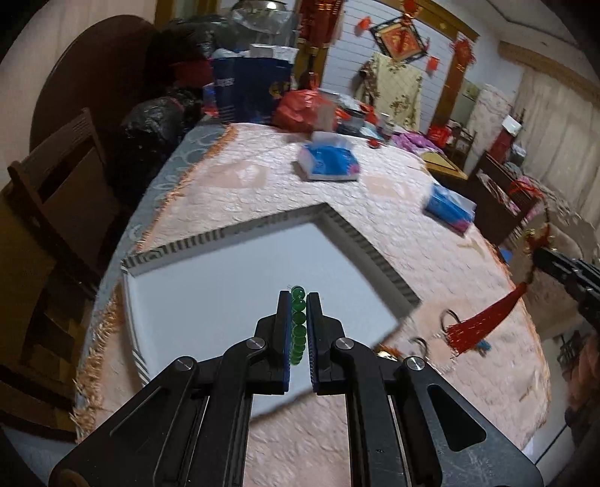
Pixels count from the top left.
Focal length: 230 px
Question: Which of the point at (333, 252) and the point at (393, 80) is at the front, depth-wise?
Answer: The point at (333, 252).

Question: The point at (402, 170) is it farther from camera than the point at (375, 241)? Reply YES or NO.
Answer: YES.

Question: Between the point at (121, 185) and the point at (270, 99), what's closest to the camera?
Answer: The point at (121, 185).

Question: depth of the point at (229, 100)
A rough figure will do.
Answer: 644 millimetres.

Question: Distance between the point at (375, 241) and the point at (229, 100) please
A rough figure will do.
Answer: 655 millimetres.

